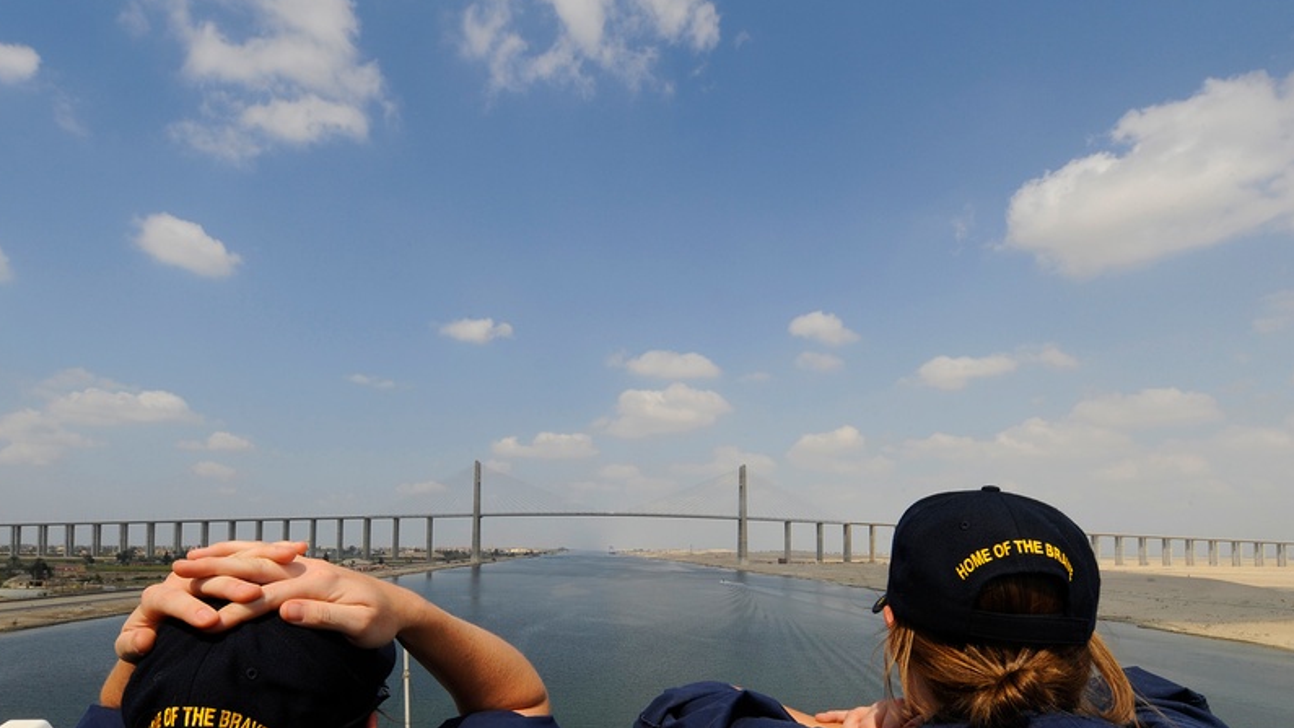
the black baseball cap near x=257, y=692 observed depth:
62.5 cm
